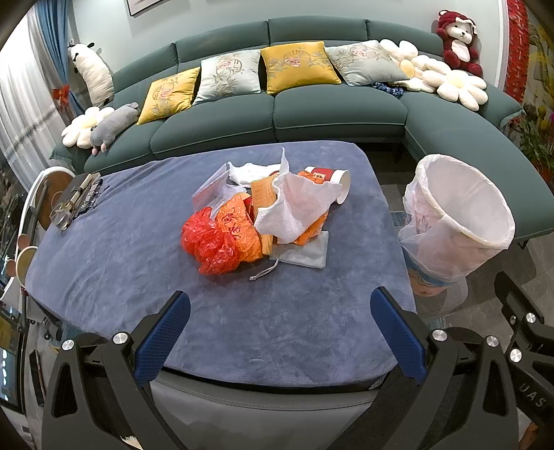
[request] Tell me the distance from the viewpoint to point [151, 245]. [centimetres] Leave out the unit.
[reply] 43.5
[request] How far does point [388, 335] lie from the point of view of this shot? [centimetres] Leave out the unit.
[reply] 8.8
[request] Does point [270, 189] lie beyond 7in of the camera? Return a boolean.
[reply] True
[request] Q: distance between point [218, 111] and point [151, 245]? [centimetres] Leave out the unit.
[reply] 89.0
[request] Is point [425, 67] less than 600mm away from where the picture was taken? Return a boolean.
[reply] False
